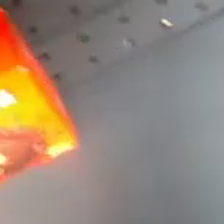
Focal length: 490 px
The distance between the camera and the surface at (86, 149) comes out to two hundred ninety-three millimetres.
The distance from the camera to the surface at (220, 199) is two hundred seventy-two millimetres.
In camera coordinates, the surface at (150, 221) has a depth of two hundred seventy-one millimetres.
The z-distance from the camera to the surface at (65, 193) is two hundred eighty-three millimetres.
